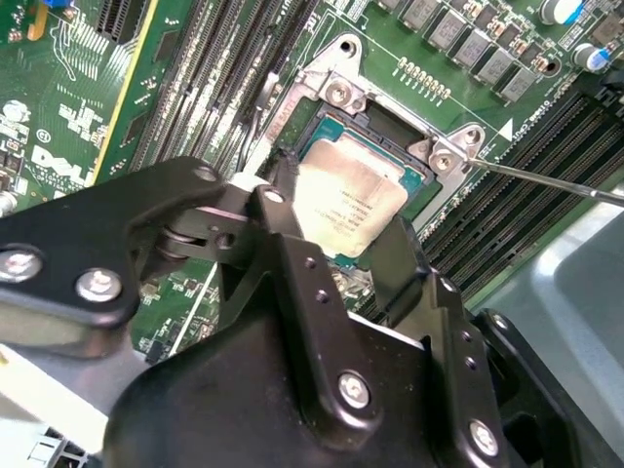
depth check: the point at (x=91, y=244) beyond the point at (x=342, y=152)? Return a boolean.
false

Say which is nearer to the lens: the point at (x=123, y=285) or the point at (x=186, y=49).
The point at (x=123, y=285) is the nearer one.

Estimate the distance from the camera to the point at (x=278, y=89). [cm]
Roughly 13.5 centimetres from the viewpoint.

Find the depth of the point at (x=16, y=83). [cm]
The camera is 13.8 centimetres from the point at (x=16, y=83).

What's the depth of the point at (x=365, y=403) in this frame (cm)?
Roughly 6.3 centimetres.

